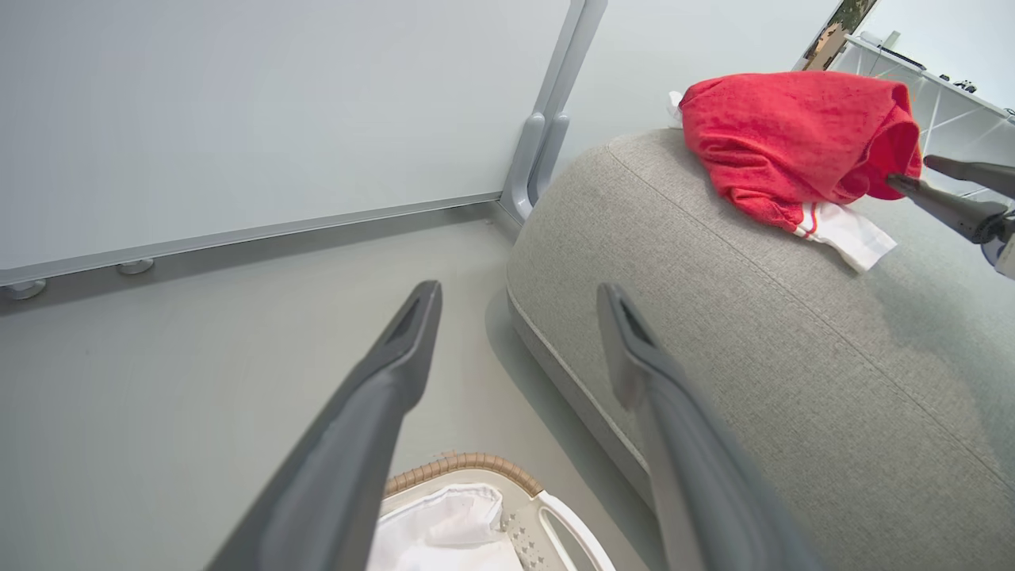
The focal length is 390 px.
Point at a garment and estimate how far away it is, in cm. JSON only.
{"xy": [798, 136], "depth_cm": 31.0}
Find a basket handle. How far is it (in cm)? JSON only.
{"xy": [551, 504], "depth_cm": 29.1}
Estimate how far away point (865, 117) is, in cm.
29.0
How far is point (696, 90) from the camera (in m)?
0.371
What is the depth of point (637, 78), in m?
0.769
